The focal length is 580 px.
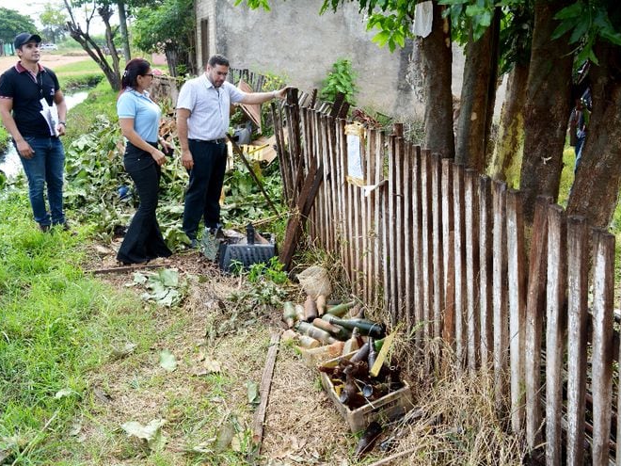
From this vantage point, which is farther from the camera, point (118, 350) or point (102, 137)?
point (102, 137)

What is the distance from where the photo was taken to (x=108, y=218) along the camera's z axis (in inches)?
258

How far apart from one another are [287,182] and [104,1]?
64.3ft

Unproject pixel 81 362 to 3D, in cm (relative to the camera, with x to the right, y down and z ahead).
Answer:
(-157, 89, 397)

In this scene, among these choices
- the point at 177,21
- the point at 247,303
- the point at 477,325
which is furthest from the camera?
the point at 177,21

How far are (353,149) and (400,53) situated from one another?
10537 millimetres

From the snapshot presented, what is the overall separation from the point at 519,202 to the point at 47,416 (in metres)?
2.93

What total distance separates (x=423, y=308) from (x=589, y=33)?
1.79 metres

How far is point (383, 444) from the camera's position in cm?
312

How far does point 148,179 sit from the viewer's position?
213 inches

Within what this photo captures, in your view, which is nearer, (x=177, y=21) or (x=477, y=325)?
(x=477, y=325)

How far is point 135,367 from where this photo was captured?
400cm

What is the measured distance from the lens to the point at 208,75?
221 inches

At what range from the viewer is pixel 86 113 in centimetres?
1707

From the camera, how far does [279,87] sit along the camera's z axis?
34.4 feet

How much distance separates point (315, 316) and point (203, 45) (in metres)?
13.7

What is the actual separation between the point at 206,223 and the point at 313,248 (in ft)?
4.84

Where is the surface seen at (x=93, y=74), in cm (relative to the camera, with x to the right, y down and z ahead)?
(-1250, -911, 3337)

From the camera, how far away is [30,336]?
428 centimetres

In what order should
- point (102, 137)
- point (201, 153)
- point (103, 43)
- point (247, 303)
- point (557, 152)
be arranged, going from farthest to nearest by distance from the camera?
point (103, 43) > point (102, 137) > point (201, 153) > point (247, 303) > point (557, 152)

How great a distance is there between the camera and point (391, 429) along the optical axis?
3255mm

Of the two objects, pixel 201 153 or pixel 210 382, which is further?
pixel 201 153

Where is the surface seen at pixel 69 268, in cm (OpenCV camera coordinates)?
(-218, 32, 523)
